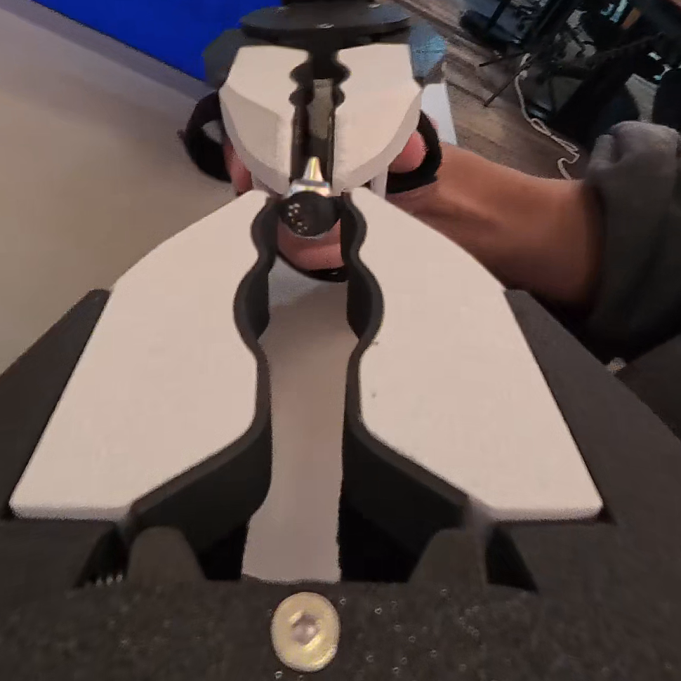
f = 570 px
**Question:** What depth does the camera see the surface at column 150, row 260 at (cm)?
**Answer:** 9.8 centimeters.

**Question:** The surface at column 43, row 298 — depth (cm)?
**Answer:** 24.6 centimeters.

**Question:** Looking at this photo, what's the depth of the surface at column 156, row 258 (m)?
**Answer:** 0.099 meters.

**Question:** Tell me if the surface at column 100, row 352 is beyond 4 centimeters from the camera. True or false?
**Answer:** True.

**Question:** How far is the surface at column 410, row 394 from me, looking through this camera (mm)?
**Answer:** 79 millimeters.

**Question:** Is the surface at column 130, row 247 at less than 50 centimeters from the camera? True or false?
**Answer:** True.

